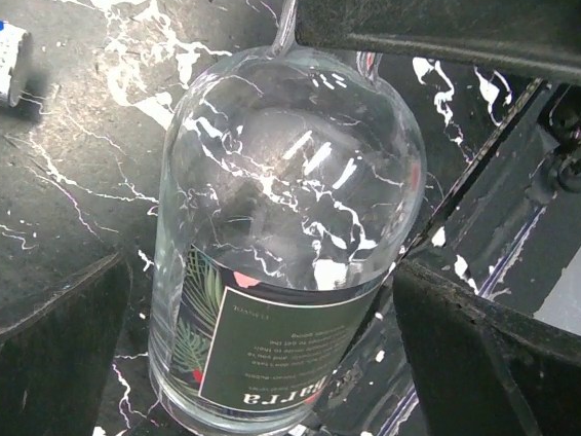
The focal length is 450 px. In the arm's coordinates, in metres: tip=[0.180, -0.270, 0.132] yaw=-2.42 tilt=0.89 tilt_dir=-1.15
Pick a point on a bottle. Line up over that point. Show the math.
Bottle: at (293, 168)
Going straight down, the gripper lands at: (257, 263)
Error right in the image: about 0.000 m
Error up in the image: about 0.030 m
Image right, in the arm's axes = (cos(yaw), sin(yaw)) = (cos(-2.42), sin(-2.42)) = (-0.751, -0.661)
Image up, in the arm's axes = (-sin(yaw), cos(yaw)) = (0.661, -0.751)
Move = error right * image right + error up * image up = 0.000 * (-0.751, -0.661) + 0.030 * (0.661, -0.751) = (0.020, -0.023) m
New position = tip + move = (0.180, -0.270) + (0.020, -0.023) = (0.200, -0.293) m
Length of the move = sqrt(0.020^2 + (-0.023)^2) = 0.030 m
Lined up to begin with (within 0.02 m)? 0.030 >= 0.02, so no
